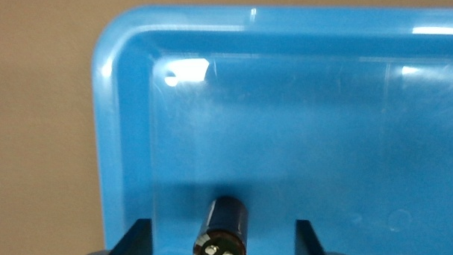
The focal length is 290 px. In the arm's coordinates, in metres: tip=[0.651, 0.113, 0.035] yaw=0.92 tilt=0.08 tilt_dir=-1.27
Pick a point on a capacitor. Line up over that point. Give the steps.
Capacitor: pixel (222, 238)
Going straight down, the gripper lands at: (223, 239)
Error right in the image ≈ 0.001 m
Error up in the image ≈ 0.007 m
Image right, in the arm's axes = (cos(yaw), sin(yaw)) = (cos(0.92), sin(0.92)) = (0.606, 0.796)
Image up, in the arm's axes = (-sin(yaw), cos(yaw)) = (-0.796, 0.606)
Move = error right × image right + error up × image up = 0.001 × (0.606, 0.796) + 0.007 × (-0.796, 0.606) = (-0.005, 0.005) m
Goal = tip + move = (0.651, 0.113) + (-0.005, 0.005) = (0.646, 0.118) m
Length of the move = √((-0.005)² + 0.005²) = 0.007 m
Already lined up (within 0.02 m)? 0.007 < 0.02, so yes
